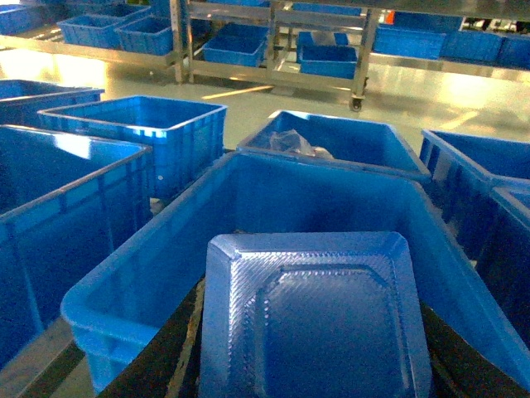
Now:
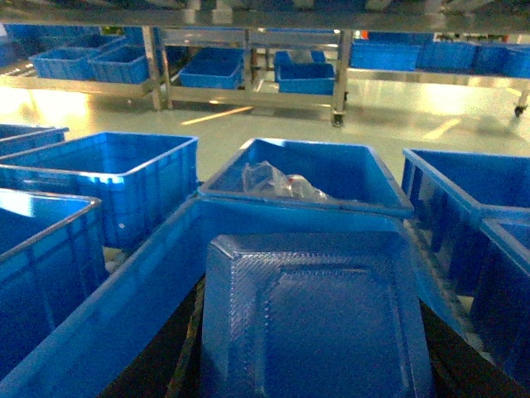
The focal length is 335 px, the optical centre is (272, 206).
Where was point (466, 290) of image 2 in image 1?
[472, 254]
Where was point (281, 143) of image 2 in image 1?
[306, 117]
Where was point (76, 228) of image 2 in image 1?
[133, 167]
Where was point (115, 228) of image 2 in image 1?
[154, 179]
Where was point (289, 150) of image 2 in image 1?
[313, 124]
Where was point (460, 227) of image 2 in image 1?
[472, 195]
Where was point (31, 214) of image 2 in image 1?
[88, 156]
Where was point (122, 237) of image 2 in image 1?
[161, 187]
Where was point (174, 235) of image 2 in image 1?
[219, 178]
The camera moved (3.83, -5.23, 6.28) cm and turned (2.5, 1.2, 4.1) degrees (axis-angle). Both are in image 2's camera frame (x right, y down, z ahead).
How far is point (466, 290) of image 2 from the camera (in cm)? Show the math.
Match in image 1: (472, 254)
Lens distortion: small
Without the rotation = (472, 254) rotated by (-2.5, -1.2, -4.1) degrees = (467, 254)
Parallax in y = 254 − 290 = -36 px
Pixels from centre = 254 − 206 = 48 px
Depth = (focal length × move down − pixels from centre × move ahead) ÷ parallax = (335 × (-5.23) − 48 × 6.28) ÷ (-36) = (-1752.05 − 301.44) ÷ (-36) = -2053.49 ÷ (-36) = 57.0 cm
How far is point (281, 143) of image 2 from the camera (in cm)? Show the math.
Match in image 1: (306, 117)
Lens distortion: small
Without the rotation = (306, 117) rotated by (-2.5, -1.2, -4.1) degrees = (293, 131)
Parallax in x = 293 − 281 = 12 px
Pixels from centre = 293 − 272 = 21 px
Depth = (focal length × move right − pixels from centre × move ahead) ÷ parallax = (335 × 3.83 − 21 × 6.28) ÷ 12 = (1283.05 − 131.88) ÷ 12 = 1151.17 ÷ 12 = 95.9 cm
